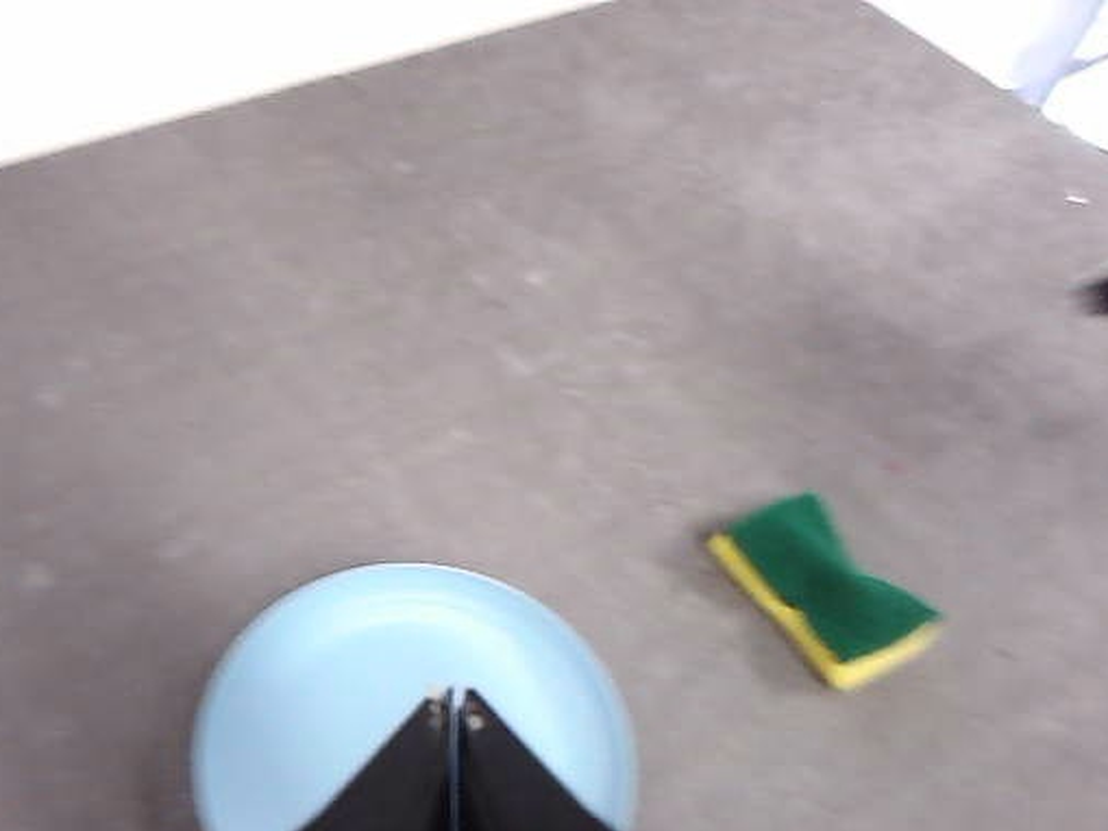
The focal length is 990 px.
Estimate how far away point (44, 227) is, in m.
0.70
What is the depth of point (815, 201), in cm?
79.9
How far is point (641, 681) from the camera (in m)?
0.53
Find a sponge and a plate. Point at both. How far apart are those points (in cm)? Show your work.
Sponge: pixel (856, 625), depth ≈ 52.3 cm
Plate: pixel (338, 662), depth ≈ 50.8 cm
Difference in the image plane ≈ 27.2 cm
Depth difference = 52.3 - 50.8 = 1.5 cm
Straight-line distance = sqrt(difference in the image plane^2 + depth difference^2) = sqrt(27.2^2 + 1.5^2) = 27.2 cm
